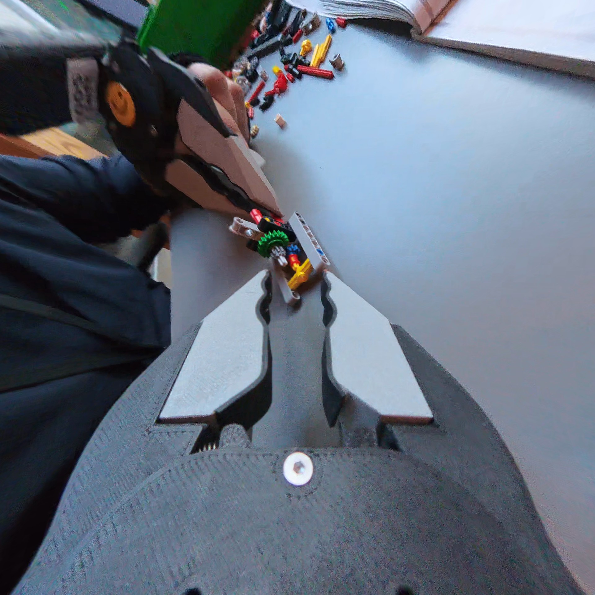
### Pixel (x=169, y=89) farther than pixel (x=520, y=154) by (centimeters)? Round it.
approx. 7cm

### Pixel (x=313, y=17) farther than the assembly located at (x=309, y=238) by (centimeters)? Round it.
approx. 8cm

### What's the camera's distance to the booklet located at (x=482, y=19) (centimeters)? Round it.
approx. 13cm

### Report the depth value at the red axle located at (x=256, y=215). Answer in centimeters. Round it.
approx. 18cm

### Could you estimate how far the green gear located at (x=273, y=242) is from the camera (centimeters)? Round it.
approx. 16cm

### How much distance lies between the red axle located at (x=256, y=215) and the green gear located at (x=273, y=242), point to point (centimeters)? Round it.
approx. 3cm

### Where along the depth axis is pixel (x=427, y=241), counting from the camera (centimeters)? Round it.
approx. 12cm

